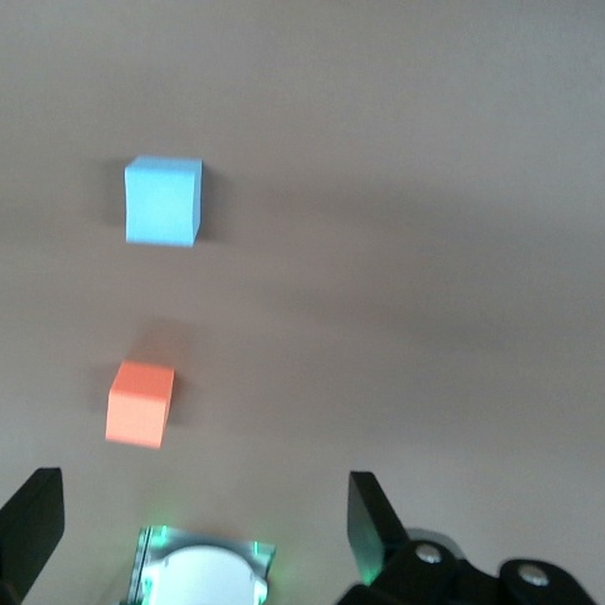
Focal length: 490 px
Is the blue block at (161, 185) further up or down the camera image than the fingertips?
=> The blue block at (161, 185) is further up in the camera image.
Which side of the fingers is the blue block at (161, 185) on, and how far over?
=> It's 2.1 inches to the left.
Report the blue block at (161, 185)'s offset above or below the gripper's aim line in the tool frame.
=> Go 5.1 inches up.
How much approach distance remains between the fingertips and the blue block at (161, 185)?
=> 10.2 inches in the pointing direction.
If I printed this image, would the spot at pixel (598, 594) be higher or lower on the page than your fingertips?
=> In the image, the spot at pixel (598, 594) appears lower than the fingertips.
